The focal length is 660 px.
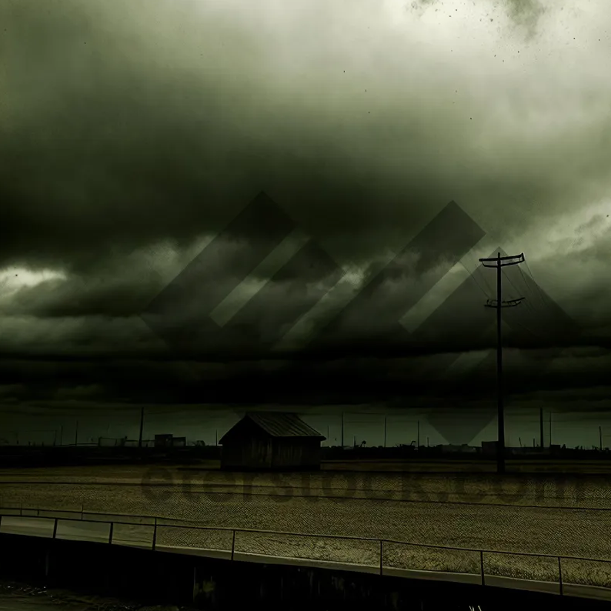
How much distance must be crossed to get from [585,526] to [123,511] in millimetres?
24773

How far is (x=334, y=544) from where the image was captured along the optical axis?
24.9 meters

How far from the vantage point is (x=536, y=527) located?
29196 millimetres

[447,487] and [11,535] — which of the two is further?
[447,487]

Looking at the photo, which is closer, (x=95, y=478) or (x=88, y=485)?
(x=88, y=485)

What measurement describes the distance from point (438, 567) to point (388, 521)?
1305 cm

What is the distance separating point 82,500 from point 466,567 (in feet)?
106

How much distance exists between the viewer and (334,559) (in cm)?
2108

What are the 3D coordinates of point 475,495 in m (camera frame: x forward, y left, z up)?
(44.25, -11.79, -13.29)

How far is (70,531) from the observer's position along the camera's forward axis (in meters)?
27.6

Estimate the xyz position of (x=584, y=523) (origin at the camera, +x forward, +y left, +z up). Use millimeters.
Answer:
(30517, -13569, -10652)

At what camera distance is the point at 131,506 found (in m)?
40.2

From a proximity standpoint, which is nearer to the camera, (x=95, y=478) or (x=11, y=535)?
(x=11, y=535)

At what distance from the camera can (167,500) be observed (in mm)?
43414

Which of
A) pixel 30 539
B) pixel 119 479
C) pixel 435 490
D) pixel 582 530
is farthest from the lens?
pixel 119 479

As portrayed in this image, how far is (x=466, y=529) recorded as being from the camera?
95.0ft

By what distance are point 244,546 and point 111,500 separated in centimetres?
2320

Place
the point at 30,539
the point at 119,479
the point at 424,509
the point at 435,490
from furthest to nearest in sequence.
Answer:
the point at 119,479 → the point at 435,490 → the point at 424,509 → the point at 30,539

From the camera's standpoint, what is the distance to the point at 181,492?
48.0m

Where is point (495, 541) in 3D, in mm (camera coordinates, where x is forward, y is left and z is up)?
(25175, -7569, -9410)

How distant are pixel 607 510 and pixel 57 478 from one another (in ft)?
175

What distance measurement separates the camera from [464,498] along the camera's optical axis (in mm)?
42851

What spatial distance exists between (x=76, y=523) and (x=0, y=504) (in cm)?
1261
